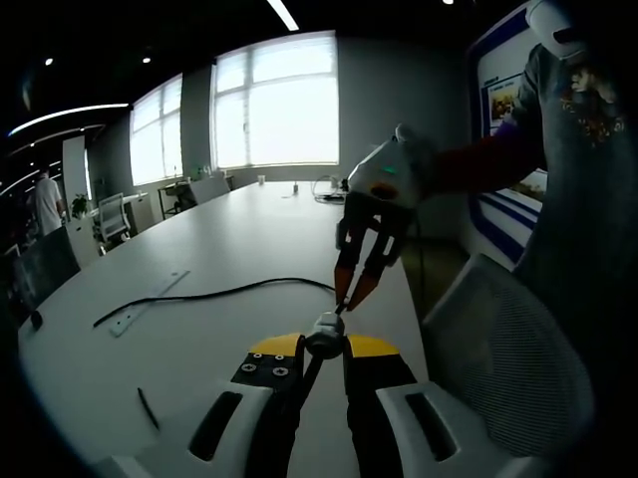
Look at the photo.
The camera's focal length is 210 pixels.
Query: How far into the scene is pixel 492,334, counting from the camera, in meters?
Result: 0.188 m
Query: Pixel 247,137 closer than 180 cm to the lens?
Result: no
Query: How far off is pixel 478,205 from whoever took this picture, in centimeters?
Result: 177.1 cm
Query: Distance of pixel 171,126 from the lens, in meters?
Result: 2.596 m
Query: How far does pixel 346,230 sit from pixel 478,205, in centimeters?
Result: 225.0 cm
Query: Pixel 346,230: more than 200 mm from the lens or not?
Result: yes
